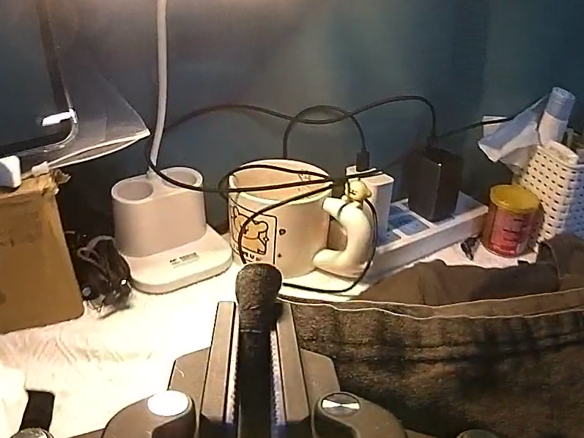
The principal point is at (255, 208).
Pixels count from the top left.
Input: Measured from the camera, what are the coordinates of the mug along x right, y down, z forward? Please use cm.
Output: (2.1, 1.3, 38.9)
